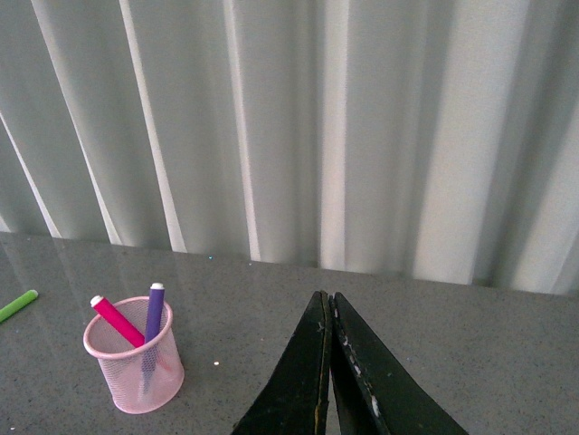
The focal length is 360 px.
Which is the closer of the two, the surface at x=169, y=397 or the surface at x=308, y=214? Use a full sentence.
Of the surface at x=169, y=397 and the surface at x=308, y=214, the camera is closer to the surface at x=169, y=397.
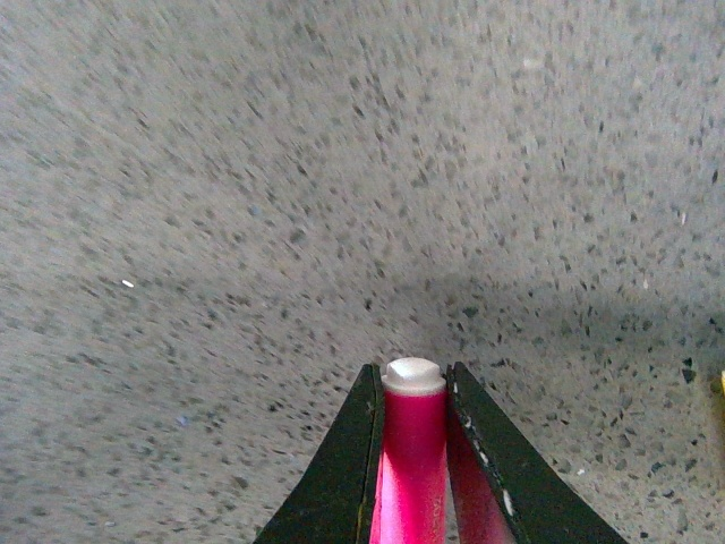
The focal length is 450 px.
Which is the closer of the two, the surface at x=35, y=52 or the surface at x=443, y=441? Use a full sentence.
Of the surface at x=35, y=52 and the surface at x=443, y=441, the camera is closer to the surface at x=443, y=441.
